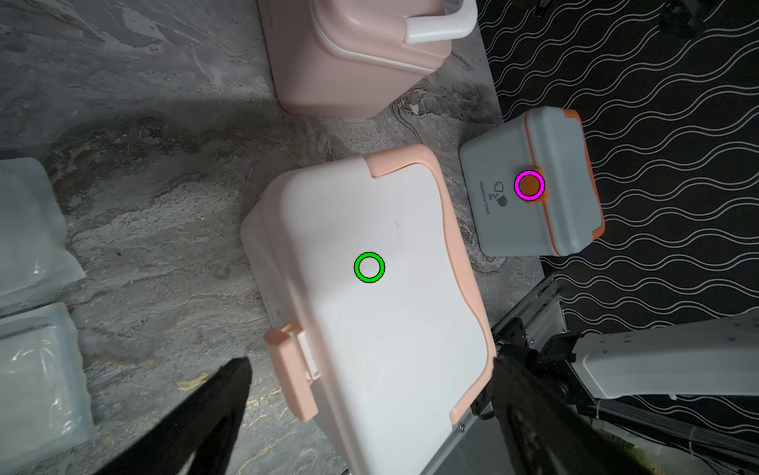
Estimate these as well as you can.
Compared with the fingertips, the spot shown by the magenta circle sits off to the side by 0.24 m right.
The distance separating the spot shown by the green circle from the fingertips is 0.09 m.
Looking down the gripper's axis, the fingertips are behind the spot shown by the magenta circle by 0.32 m.
